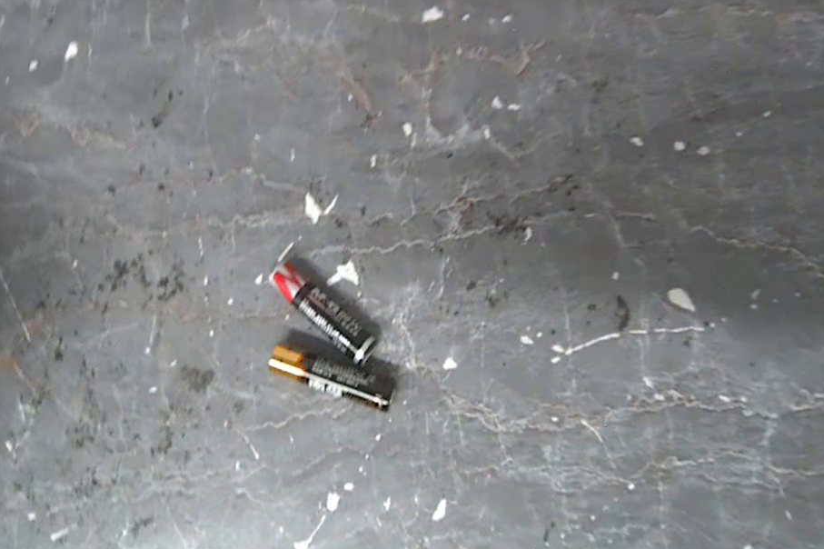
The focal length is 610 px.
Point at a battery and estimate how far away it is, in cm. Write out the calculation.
Location: (322, 307)
Edges: (277, 266), (370, 351)
Size in pixels = sqrt((370 - 277)^2 + (351 - 266)^2) = 126 px
Actual size: about 4.2 cm
Distance from the camera = focal length * actual size / size in pixels = 610 * 4.2 / 126 = 20.3 cm
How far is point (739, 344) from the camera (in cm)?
19.5
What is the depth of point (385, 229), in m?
0.21
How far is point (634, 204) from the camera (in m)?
0.20
